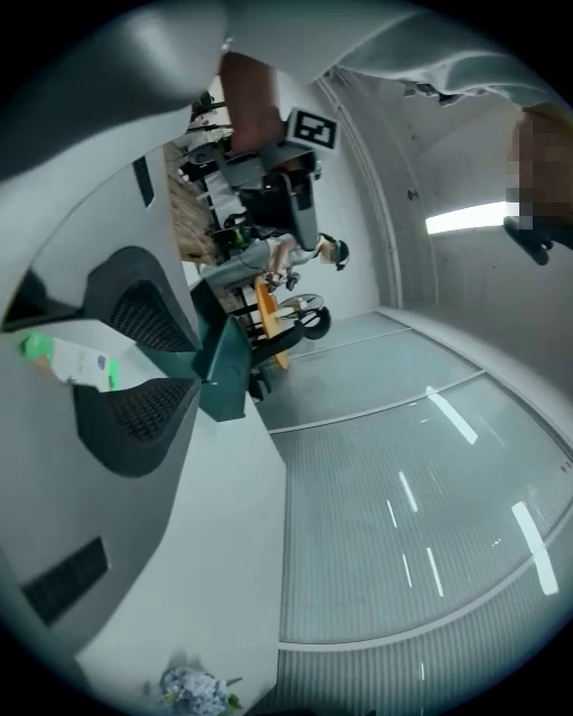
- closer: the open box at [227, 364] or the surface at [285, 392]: The open box at [227, 364].
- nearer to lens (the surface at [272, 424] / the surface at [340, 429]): The surface at [340, 429].
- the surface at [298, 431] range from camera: 110.2 cm.
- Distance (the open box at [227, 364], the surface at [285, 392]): 121.4 cm.
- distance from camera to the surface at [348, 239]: 272.2 cm.
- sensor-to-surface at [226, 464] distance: 38.1 cm.
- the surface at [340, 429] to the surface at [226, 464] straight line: 83.6 cm.
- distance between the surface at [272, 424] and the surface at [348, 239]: 339.0 cm.
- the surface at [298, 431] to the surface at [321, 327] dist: 71.1 cm.
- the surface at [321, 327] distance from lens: 83.0 cm.
